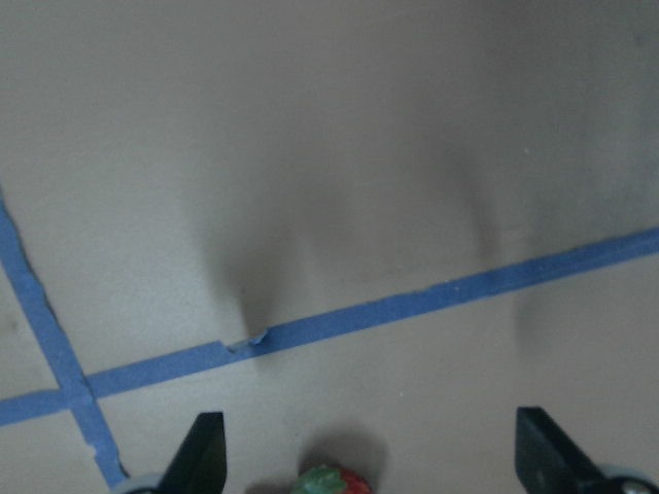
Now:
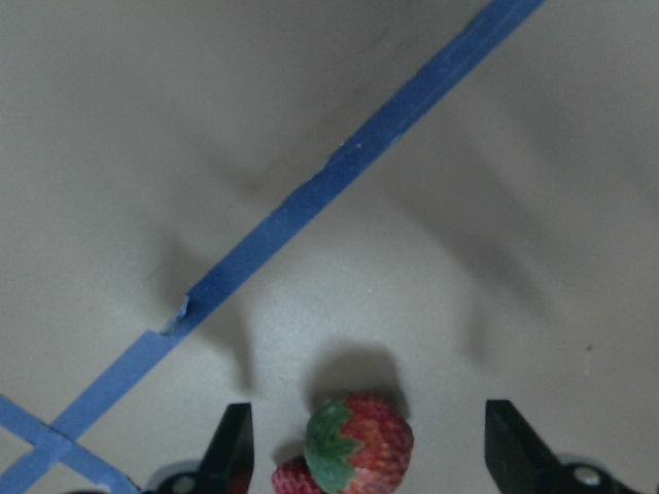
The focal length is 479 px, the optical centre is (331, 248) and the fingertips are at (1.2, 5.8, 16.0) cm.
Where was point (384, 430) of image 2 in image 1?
out of view
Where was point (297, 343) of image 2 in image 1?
[322, 407]
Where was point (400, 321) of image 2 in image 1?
[408, 428]
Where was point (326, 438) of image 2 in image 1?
out of view
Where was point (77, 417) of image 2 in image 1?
[112, 381]
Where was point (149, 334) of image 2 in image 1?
[217, 345]
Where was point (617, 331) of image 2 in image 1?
out of view
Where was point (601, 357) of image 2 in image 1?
out of view
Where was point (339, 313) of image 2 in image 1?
[368, 400]
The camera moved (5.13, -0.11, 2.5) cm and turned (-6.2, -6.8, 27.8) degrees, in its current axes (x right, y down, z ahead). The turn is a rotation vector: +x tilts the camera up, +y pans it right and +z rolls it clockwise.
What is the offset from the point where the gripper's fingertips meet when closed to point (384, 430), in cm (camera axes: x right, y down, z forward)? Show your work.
Same point in image 1: out of view, so can't triangulate
Depth: about 14.3 cm
Right of the camera = (x - centre x) * depth / focal length = (384 - 331) * 14.3 / 479 = 1.6 cm
Down from the camera = (y - centre y) * depth / focal length = (430 - 248) * 14.3 / 479 = 5.4 cm
From the fingertips = (right, down, depth) - fingertips = (1.6, 5.4, 14.3) - (1.2, 5.8, 16.0) = (0.4, -0.4, -1.7) cm
Between the fingers? yes
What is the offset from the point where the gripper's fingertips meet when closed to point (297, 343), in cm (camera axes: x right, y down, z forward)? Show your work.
Same point in image 1: (322, 407)
Lens distortion: small
Without the rotation = (322, 407) rotated by (6.2, 6.8, -27.8) degrees = (438, 328)
Disparity in x = 438 - 297 = 141 px
Pixels from centre = 438 - 331 = 107 px
Depth = (focal length * move right - pixels from centre * move ahead) / disparity = (479 * 5.13 - 107 * 2.5) / 141 = (2457.27 - 267.5) / 141 = 2189.77 / 141 = 15.5 cm
Right of the camera = (x - centre x) * depth / focal length = (297 - 331) * 15.5 / 479 = -1.1 cm
Down from the camera = (y - centre y) * depth / focal length = (343 - 248) * 15.5 / 479 = 3.1 cm
From the fingertips = (right, down, depth) - fingertips = (-1.1, 3.1, 15.5) - (1.2, 5.8, 16.0) = (-2.3, -2.7, -0.5) cm
Between the fingers? no
